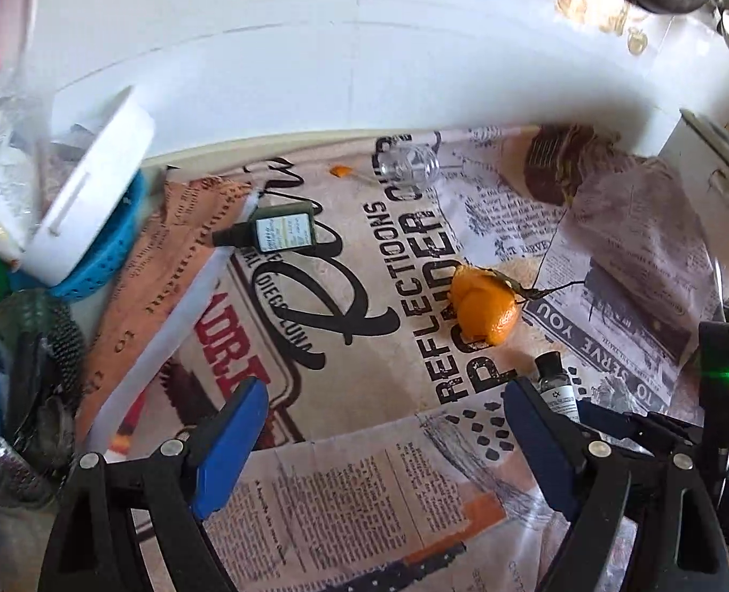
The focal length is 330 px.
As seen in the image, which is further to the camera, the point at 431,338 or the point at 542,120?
the point at 542,120

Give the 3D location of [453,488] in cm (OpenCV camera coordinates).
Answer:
(5.6, 12.7, 18.3)

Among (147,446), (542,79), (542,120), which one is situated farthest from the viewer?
(542,120)

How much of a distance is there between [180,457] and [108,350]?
0.642ft

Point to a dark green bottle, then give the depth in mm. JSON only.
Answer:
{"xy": [267, 229], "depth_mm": 244}

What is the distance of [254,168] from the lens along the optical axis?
12.02 inches

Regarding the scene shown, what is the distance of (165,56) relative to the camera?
19.8 centimetres

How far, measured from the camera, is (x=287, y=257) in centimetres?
27.5

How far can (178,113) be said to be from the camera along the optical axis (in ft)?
0.830

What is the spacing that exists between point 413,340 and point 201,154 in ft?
0.920

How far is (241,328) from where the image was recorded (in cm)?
23.5

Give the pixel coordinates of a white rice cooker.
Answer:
[727,189]

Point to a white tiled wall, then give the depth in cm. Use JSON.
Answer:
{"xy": [331, 56], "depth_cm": 24.8}

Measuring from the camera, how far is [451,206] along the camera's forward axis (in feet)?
1.083

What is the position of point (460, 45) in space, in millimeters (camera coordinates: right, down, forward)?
(93, -255, 251)

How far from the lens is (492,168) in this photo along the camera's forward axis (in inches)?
14.40

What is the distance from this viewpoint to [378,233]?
299 mm

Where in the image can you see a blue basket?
(101, 264)

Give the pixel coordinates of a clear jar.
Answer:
(409, 162)

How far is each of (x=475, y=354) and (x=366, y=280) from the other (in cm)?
10.5

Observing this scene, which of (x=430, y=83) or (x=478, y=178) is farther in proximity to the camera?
(x=478, y=178)

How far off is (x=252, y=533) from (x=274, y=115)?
35.7 centimetres
